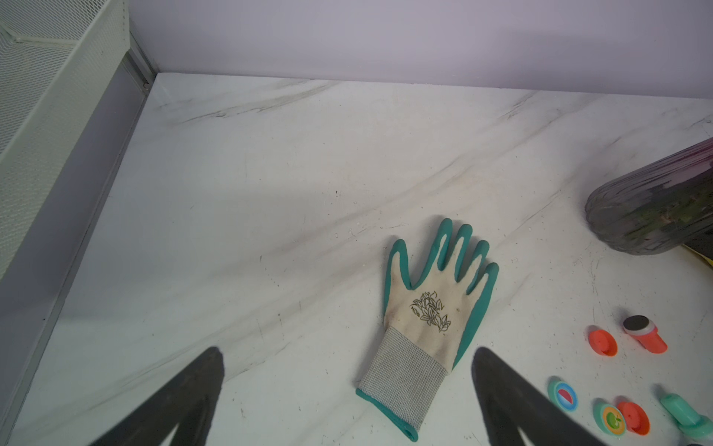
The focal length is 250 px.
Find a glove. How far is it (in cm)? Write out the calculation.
Position in the image: (434, 312)
Opposite edges: (384, 316), (470, 341)
Apparent span = sqrt((470 - 384)^2 + (341 - 316)^2) = 90 px
Actual span ≈ 9.8 cm
Depth = focal length * actual span / apparent span = 250 * 9.8 / 90 = 27.2 cm
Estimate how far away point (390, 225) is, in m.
0.337
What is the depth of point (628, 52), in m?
0.451
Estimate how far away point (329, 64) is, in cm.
44.7
